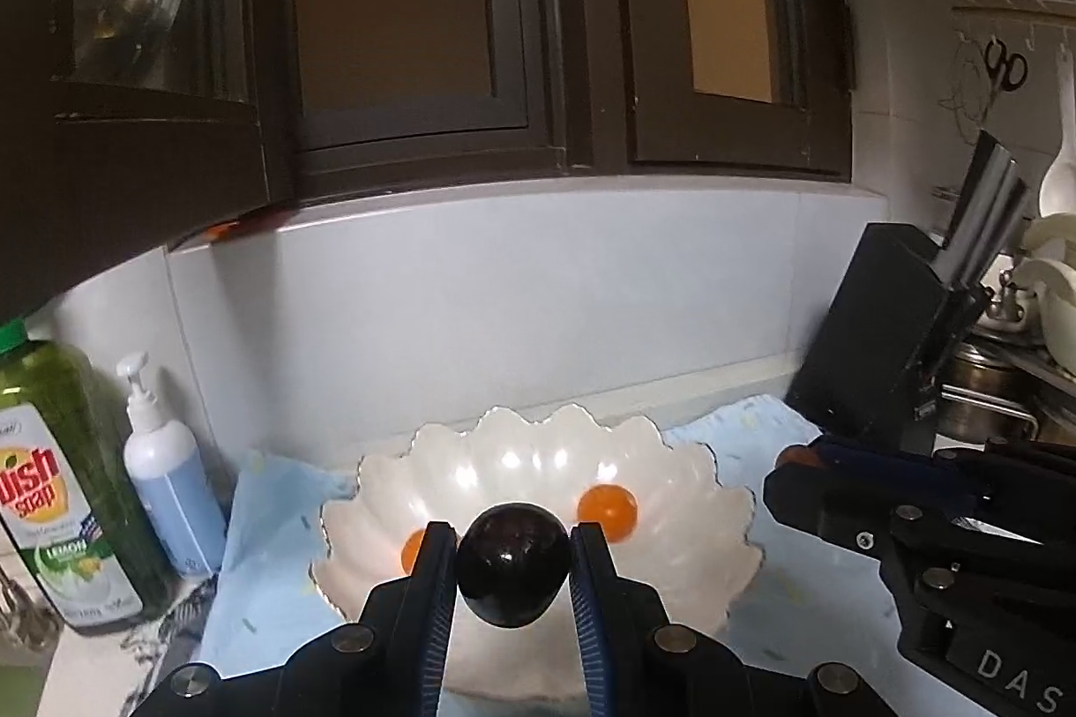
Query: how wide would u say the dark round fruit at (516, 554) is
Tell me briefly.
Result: About 2.4 centimeters across.
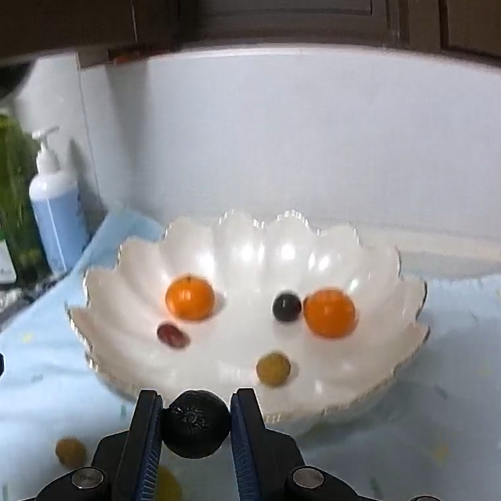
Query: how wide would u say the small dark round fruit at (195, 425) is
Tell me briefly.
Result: About 2.2 centimeters across.
